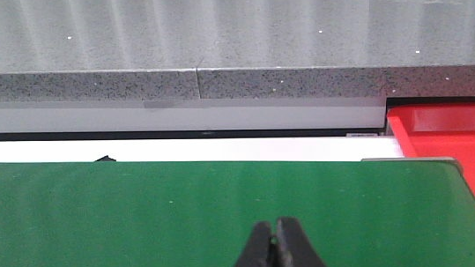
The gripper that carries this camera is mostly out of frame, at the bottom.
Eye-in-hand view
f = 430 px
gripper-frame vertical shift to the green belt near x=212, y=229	down by 3.5 inches
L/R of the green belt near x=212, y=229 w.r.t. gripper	left
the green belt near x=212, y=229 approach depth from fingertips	5.9 inches
